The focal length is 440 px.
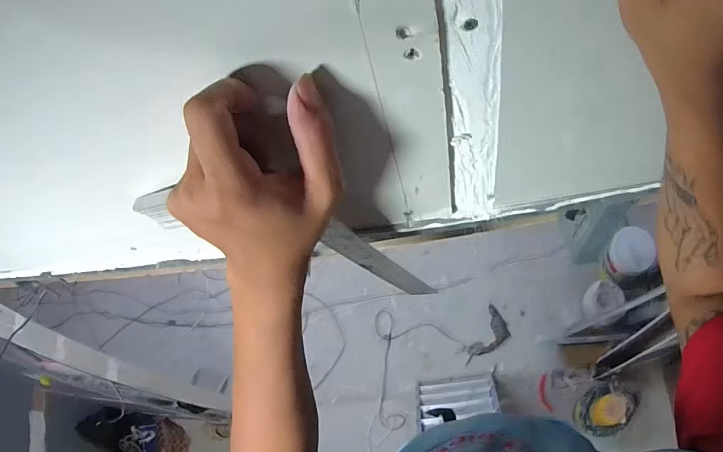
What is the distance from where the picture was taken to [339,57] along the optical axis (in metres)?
0.216

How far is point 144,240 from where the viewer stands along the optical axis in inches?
16.11

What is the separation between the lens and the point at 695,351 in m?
0.253

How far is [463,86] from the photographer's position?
242 millimetres

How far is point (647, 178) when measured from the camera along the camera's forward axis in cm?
32.2

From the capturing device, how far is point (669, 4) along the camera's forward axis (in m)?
0.127

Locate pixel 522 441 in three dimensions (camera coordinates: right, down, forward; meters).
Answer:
(0.166, 0.232, 0.403)

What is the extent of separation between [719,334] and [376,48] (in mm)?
314

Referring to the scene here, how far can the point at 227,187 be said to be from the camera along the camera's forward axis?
8.14 inches

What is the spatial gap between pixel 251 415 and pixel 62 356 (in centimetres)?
113.3

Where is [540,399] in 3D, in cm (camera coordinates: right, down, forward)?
(101.2, 102.2, 224.0)

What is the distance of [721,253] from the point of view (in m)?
0.240

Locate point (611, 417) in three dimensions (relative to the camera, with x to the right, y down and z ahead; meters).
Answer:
(1.076, 0.870, 1.564)

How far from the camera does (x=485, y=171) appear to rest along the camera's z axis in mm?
318

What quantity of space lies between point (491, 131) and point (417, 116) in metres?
0.058
